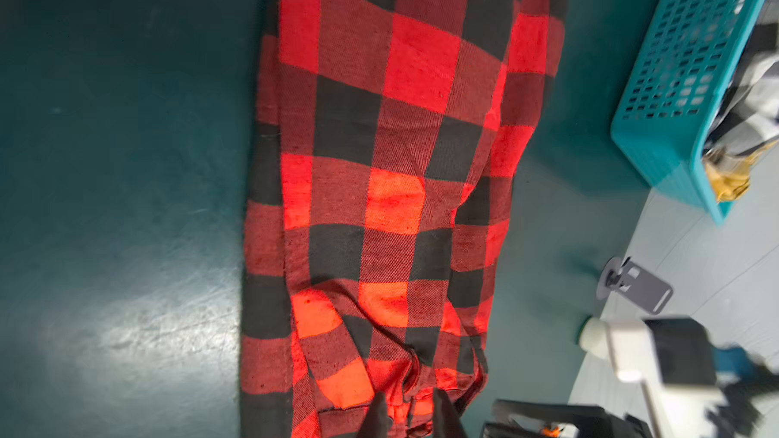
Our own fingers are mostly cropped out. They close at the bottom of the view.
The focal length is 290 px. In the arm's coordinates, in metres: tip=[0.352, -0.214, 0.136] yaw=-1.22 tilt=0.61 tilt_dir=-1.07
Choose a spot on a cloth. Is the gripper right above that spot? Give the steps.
Cloth: pixel (403, 86)
Where the gripper would land: (303, 276)
Error right in the image ≈ 0.064 m
Error up in the image ≈ 0.100 m
Image right, in the arm's axes = (cos(yaw), sin(yaw)) = (cos(-1.22), sin(-1.22)) = (0.344, -0.939)
Image up, in the arm's axes = (-sin(yaw), cos(yaw)) = (0.939, 0.344)
Move = error right * image right + error up * image up = 0.064 * (0.344, -0.939) + 0.100 * (0.939, 0.344) = (0.116, -0.026) m
New position = tip + move = (0.352, -0.214) + (0.116, -0.026) = (0.468, -0.240) m
Distance to move = sqrt(0.116^2 + (-0.026)^2) = 0.119 m
Lined up (within 0.02 m)? 0.119 >= 0.02, so no
